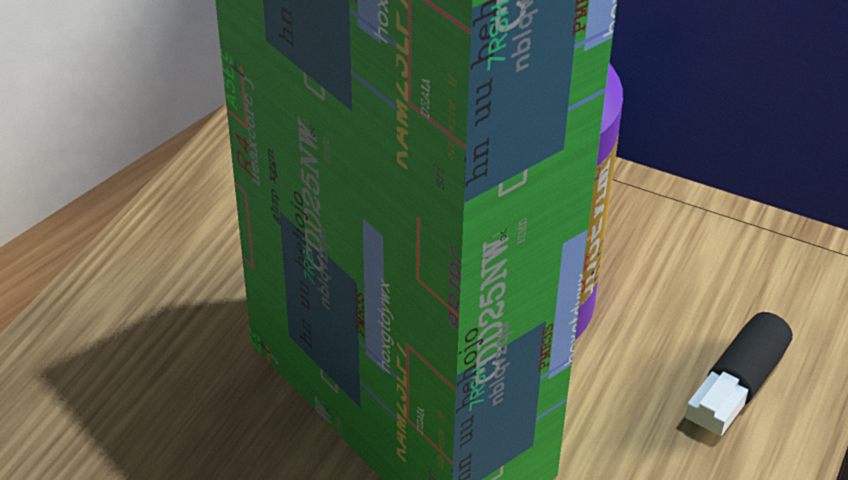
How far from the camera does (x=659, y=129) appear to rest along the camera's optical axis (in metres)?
0.86

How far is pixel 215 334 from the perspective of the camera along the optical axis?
440 mm

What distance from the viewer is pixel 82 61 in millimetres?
913

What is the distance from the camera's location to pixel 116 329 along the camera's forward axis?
44.1 centimetres

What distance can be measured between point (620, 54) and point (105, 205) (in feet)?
1.18

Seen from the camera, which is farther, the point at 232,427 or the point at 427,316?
the point at 232,427

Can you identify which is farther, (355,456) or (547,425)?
(355,456)

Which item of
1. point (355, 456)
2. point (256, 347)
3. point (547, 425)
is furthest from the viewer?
point (256, 347)

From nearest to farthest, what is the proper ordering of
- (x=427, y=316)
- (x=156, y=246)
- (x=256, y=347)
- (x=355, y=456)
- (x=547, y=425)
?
(x=427, y=316), (x=547, y=425), (x=355, y=456), (x=256, y=347), (x=156, y=246)

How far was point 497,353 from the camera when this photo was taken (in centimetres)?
34.2

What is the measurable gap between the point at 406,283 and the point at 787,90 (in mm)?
499

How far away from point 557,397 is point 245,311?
117 mm

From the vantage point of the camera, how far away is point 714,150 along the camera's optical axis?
0.84 m

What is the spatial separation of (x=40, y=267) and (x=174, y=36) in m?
0.18

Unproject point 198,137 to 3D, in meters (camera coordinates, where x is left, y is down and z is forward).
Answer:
(0.080, -0.036, 0.508)

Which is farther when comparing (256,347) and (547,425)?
(256,347)

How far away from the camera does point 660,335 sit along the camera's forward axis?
442 millimetres

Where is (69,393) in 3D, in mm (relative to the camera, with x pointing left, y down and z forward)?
(104, 45, 422)

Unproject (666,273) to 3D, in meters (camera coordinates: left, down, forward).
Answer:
(-0.078, 0.011, 0.462)

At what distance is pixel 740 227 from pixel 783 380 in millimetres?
67

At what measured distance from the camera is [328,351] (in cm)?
39.1

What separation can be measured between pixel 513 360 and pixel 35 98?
61.9 centimetres

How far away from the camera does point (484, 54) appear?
27.5 centimetres
